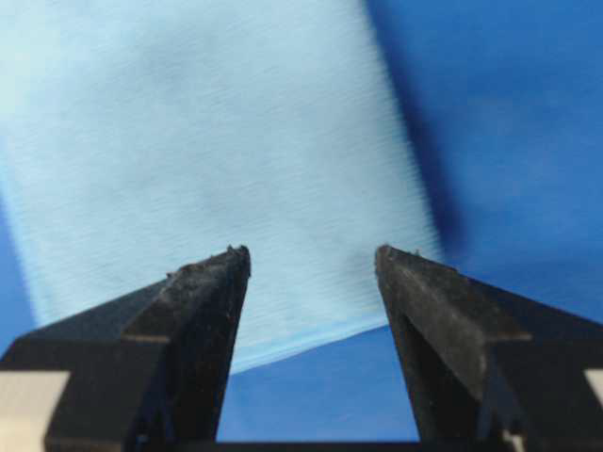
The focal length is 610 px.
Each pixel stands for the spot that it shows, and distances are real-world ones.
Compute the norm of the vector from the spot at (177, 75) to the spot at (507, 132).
11.6 centimetres
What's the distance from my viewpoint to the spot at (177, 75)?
21.0 centimetres
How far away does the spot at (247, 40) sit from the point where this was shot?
20.8 centimetres
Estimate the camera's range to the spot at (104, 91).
21.4 centimetres
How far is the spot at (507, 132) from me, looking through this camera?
21.3 centimetres
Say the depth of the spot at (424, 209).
21.7 centimetres
